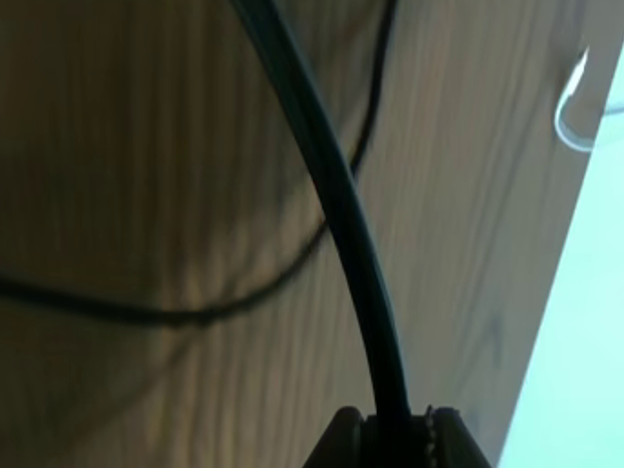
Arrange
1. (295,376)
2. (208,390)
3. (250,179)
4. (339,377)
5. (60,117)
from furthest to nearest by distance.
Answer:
(339,377) > (295,376) > (208,390) > (250,179) > (60,117)

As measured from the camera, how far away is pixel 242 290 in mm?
223

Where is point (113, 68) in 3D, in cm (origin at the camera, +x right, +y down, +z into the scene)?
(-4.9, -4.2, 15.7)

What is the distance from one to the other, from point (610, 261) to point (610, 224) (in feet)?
0.10

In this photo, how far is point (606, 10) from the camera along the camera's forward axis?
0.34m

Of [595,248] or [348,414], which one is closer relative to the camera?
[348,414]

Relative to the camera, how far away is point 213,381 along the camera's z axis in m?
0.23

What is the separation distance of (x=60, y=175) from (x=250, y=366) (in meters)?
0.12

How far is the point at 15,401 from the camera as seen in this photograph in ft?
0.59

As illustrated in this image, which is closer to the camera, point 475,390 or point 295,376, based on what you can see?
point 295,376

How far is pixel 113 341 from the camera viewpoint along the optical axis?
0.19 metres

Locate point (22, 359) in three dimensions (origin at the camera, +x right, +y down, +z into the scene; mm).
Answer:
(-78, 34, 174)

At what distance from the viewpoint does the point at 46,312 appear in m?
0.17

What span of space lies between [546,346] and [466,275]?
0.20 m

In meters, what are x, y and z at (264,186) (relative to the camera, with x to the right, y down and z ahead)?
(-0.015, -0.016, 0.209)

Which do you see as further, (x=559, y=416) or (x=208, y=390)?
(x=559, y=416)

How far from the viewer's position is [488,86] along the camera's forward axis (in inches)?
11.13

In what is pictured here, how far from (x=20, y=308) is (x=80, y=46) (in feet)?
0.23

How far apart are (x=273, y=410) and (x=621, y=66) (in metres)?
0.33

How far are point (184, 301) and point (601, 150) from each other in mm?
340

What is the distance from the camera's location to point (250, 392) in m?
0.25

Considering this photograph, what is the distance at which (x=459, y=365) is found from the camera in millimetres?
402

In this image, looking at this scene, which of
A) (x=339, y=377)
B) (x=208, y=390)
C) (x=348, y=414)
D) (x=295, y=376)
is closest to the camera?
(x=348, y=414)
